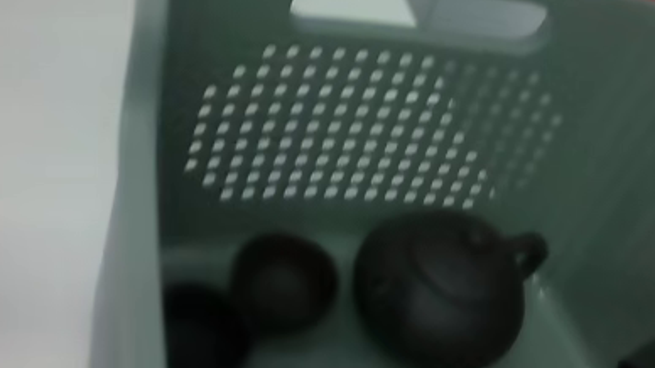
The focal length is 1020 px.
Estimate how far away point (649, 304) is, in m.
0.465
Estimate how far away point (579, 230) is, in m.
0.505
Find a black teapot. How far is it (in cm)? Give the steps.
Pixel: (443, 287)
Edge pixels: (355, 292), (522, 292)
Size in pixels = 522 - 355 = 167 px
True size ~ 7.6 cm
Depth = focal length * true size / size in pixels = 1020 * 7.6 / 167 = 46.4 cm
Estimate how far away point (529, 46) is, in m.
0.448
